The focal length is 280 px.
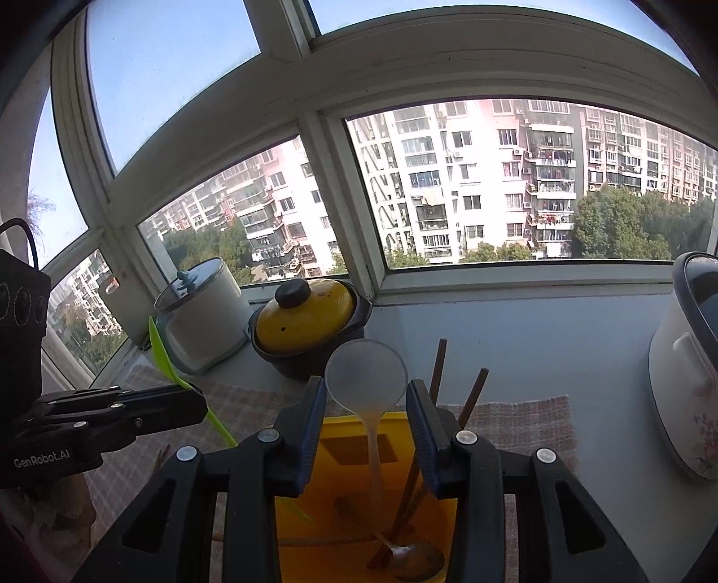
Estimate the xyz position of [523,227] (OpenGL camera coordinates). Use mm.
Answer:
(268, 140, -386)

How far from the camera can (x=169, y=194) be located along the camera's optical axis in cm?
46.8

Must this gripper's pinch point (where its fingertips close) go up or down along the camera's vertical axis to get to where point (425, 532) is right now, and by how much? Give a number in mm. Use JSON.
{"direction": "down", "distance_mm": 171}

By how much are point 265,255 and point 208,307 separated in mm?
191

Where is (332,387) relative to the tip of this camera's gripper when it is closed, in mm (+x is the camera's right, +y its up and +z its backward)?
(-15, 0, 0)

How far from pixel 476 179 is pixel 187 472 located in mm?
453

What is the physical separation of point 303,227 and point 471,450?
49.5 centimetres

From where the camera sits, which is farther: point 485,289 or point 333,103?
point 485,289

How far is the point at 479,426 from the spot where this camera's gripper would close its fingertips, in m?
0.203

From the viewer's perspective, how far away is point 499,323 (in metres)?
0.376

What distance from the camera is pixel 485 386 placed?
30.3 centimetres

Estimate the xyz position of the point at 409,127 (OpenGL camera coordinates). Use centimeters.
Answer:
(7.0, 27.0, -33.3)

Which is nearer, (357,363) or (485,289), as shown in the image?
(357,363)

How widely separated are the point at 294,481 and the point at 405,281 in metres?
0.446

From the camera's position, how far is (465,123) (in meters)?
0.307

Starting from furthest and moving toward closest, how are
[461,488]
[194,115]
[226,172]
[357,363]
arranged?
1. [226,172]
2. [194,115]
3. [357,363]
4. [461,488]

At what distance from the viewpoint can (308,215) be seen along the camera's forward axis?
0.479 meters

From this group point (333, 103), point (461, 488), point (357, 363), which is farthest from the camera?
point (333, 103)

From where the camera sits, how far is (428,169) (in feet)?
1.220

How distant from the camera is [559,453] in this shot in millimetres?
200

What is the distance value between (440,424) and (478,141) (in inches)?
15.65

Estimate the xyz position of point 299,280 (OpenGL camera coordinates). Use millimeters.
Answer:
(-85, 43, -370)

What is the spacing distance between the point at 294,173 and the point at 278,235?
140 mm

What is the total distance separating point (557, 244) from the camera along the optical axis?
0.382 metres

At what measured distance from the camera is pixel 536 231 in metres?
0.383

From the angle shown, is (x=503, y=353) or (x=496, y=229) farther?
(x=496, y=229)

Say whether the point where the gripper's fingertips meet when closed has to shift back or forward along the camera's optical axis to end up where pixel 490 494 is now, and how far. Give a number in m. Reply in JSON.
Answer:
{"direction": "back", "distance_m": 0.076}
